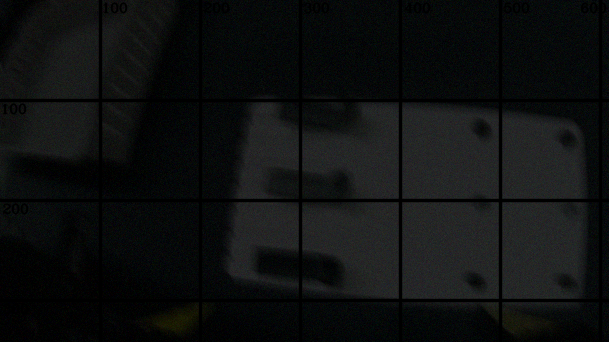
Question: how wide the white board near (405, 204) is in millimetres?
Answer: 159

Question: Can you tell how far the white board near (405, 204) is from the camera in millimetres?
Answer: 262

